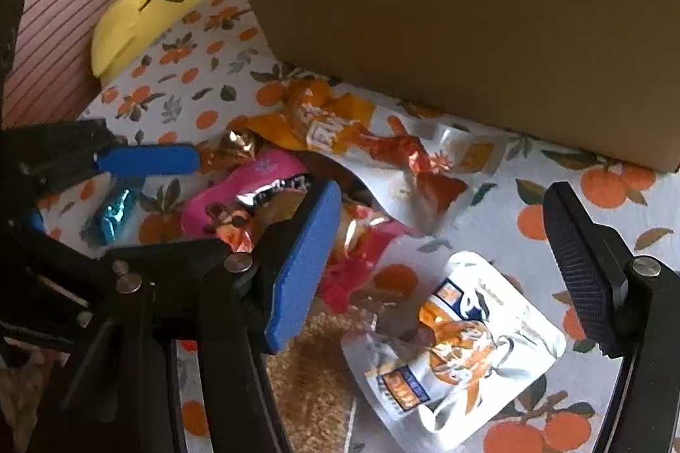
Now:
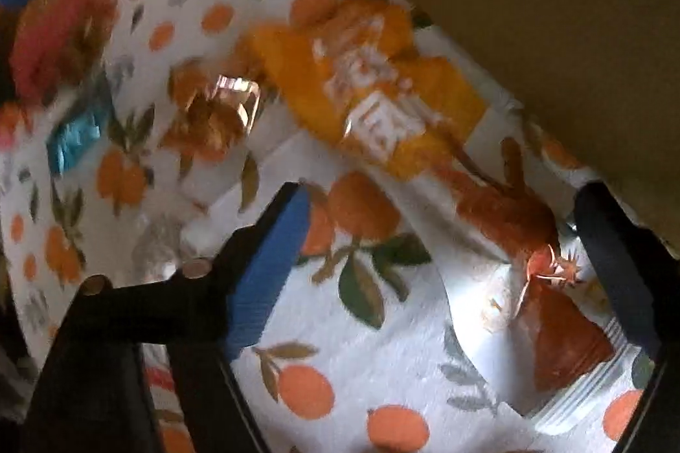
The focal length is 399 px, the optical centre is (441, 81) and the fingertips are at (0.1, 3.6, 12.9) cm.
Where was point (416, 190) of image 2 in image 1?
[348, 156]
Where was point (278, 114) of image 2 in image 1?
[266, 151]
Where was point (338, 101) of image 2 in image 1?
[299, 133]
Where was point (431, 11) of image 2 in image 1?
[339, 74]
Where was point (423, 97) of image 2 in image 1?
[341, 116]
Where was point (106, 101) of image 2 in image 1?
[137, 186]
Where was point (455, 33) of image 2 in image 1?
[352, 80]
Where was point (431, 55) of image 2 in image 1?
[341, 95]
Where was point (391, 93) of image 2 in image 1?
[322, 119]
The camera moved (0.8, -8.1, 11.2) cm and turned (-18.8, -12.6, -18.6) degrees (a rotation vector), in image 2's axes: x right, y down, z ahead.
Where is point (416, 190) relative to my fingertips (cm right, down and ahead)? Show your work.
In image 1: (348, 156)
Lens distortion: small
Without the rotation = (348, 156) rotated by (18.8, 12.6, 18.6) degrees = (439, 7)
Shift in y = 7 - 190 = -183 px
Pixels from centre = 7 - 81 = -74 px
Depth = (focal length * move down - pixels from centre * move ahead) / shift = (399 * (-8.1) - (-74) * 11.2) / (-183) = (-3231.9 - (-828.8)) / (-183) = -2403.1 / (-183) = 13.1 cm
Right of the camera = (x - centre x) * depth / focal length = (416 - 441) * 13.1 / 399 = -0.8 cm
Down from the camera = (y - centre y) * depth / focal length = (190 - 81) * 13.1 / 399 = 3.6 cm
Offset = (right, down, depth) - fingertips = (-0.8, 3.6, 13.1) - (0.1, 3.6, 12.9) = (-0.9, 0.0, 0.2) cm
If I closed now, would that point be between the fingertips? yes
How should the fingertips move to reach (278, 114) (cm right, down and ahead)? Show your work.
In image 1: (266, 151)
Lens distortion: noticeable, but triangulation still works here
Without the rotation = (266, 151) rotated by (18.8, 12.6, 18.6) degrees = (369, -23)
Shift in y = -23 - 114 = -137 px
Pixels from centre = -23 - 81 = -104 px
Depth = (focal length * move down - pixels from centre * move ahead) / shift = (399 * (-8.1) - (-104) * 11.2) / (-137) = (-3231.9 - (-1164.8)) / (-137) = -2067.1 / (-137) = 15.1 cm
Right of the camera: about -6.6 cm
Down from the camera: about 1.3 cm
Offset = (right, down, depth) - fingertips = (-6.6, 1.3, 15.1) - (0.1, 3.6, 12.9) = (-6.7, -2.3, 2.2) cm
If I closed now, would that point be between the fingertips? no
